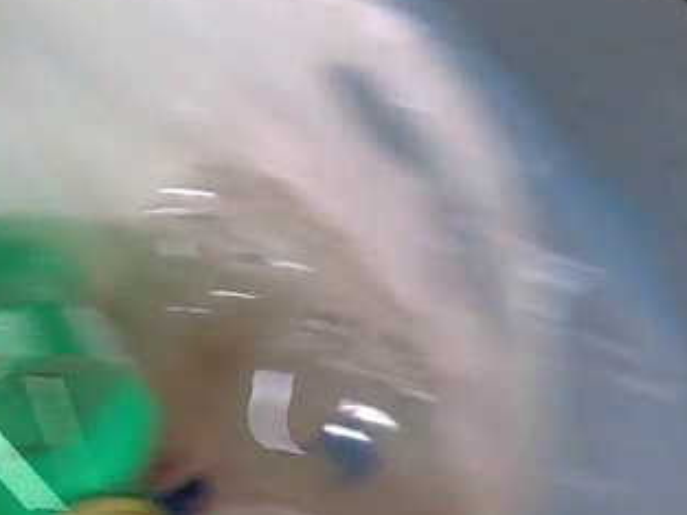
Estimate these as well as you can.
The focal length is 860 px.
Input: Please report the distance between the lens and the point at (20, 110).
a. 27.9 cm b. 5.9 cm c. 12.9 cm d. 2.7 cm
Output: a.
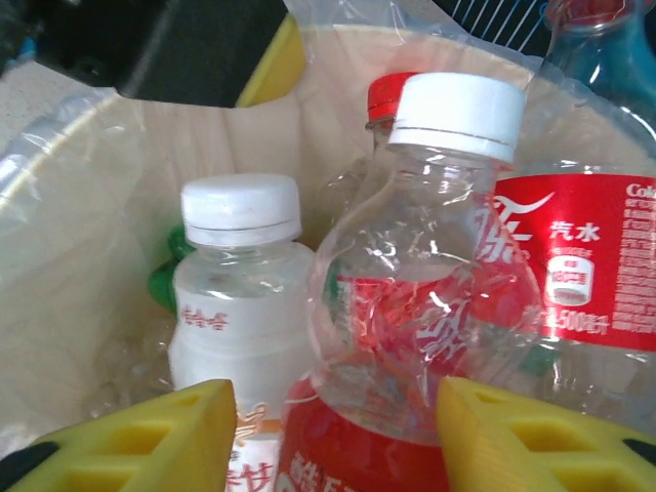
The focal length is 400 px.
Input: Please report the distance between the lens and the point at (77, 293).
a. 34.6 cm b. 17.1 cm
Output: b.
